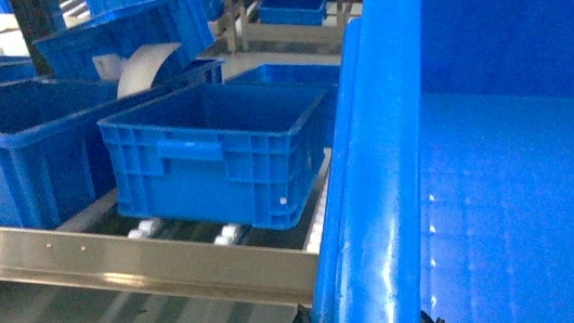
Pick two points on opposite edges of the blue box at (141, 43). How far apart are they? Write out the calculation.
Physical size ≈ 45.9 cm
Opposite edges: (53, 69), (207, 25)
Size in the image = √((207 − 53)² + (69 − 25)²) = 160 px
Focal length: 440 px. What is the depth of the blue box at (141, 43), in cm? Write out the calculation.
Depth = focal length × physical size / size in the image = 440 × 45.9 / 160 = 126.2 cm
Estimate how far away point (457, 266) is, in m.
0.248
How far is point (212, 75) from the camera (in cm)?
133.9
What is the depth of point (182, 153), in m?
0.651
